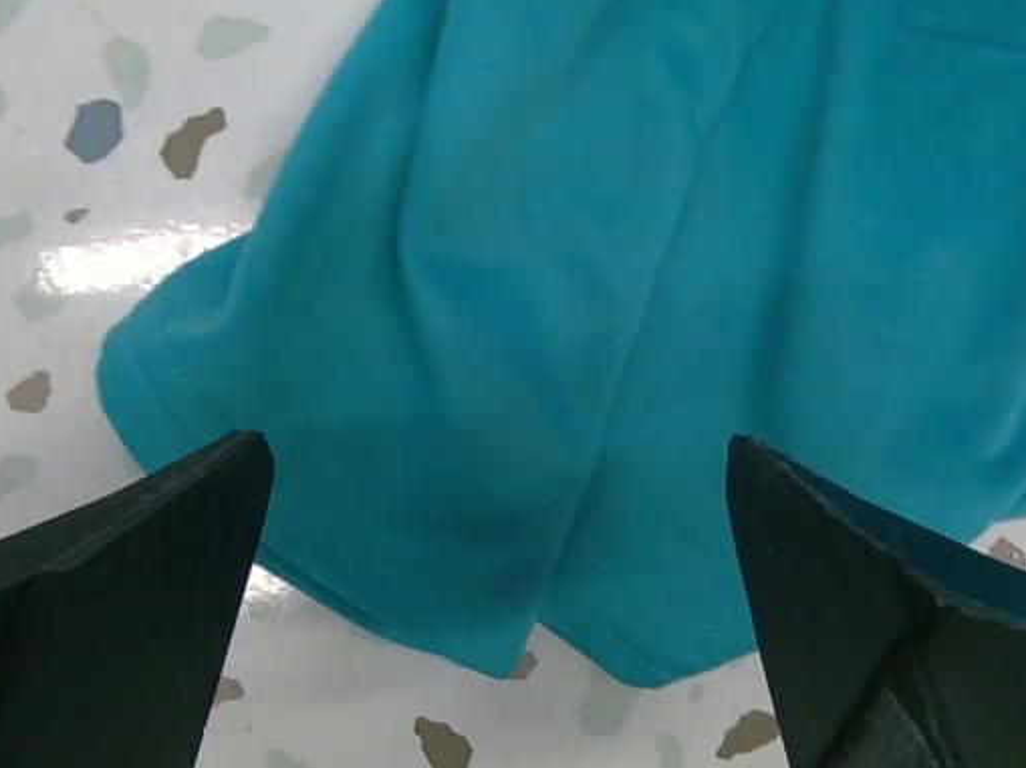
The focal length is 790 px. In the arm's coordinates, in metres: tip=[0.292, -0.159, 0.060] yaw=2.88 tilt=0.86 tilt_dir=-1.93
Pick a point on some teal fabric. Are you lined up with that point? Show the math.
Teal fabric: at (724, 134)
Going straight down, the gripper lands at: (480, 425)
Gap right in the picture: about 0.064 m
Gap up in the picture: about 0.075 m
Picture right, in the arm's axes = (cos(yaw), sin(yaw)) = (cos(2.88), sin(2.88)) = (-0.966, 0.259)
Picture up, in the arm's axes = (-sin(yaw), cos(yaw)) = (-0.259, -0.966)
Move = gap right * picture right + gap up * picture up = 0.064 * (-0.966, 0.259) + 0.075 * (-0.259, -0.966) = (-0.081, -0.056) m
Goal = tip + move = (0.292, -0.159) + (-0.081, -0.056) = (0.211, -0.215) m
Distance to move = sqrt((-0.081)^2 + (-0.056)^2) = 0.098 m
Lined up (within 0.02 m)? 0.098 >= 0.02, so no
